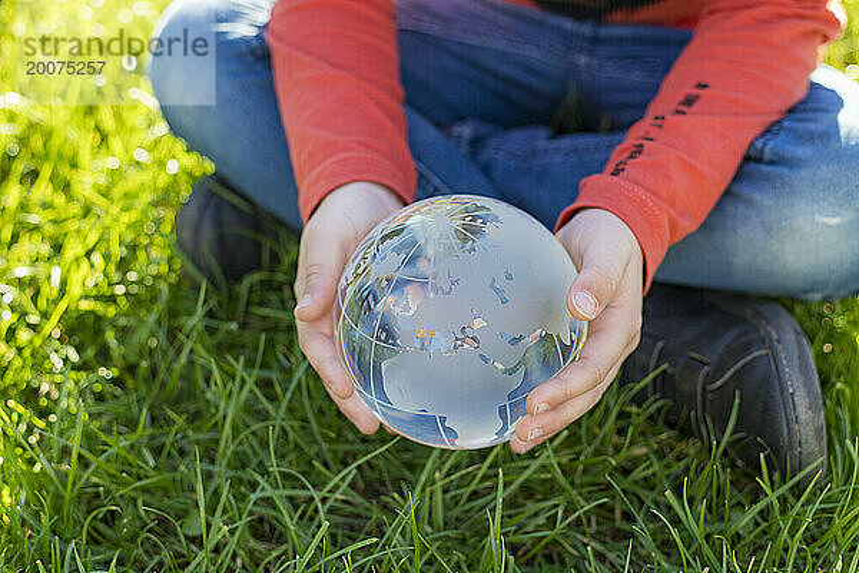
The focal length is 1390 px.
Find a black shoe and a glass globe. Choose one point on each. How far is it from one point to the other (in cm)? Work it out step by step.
Black shoe: pixel (730, 368), depth ≈ 91.6 cm
Glass globe: pixel (454, 318), depth ≈ 72.9 cm
Difference in the image plane ≈ 19.0 cm
Depth difference = 91.6 - 72.9 = 18.7 cm
Distance = √(difference in the image plane² + depth difference²) = √(19.0² + 18.7²) = 26.7 cm
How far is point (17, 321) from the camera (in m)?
1.002
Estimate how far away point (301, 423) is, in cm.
93.0
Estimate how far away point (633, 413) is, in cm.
93.9
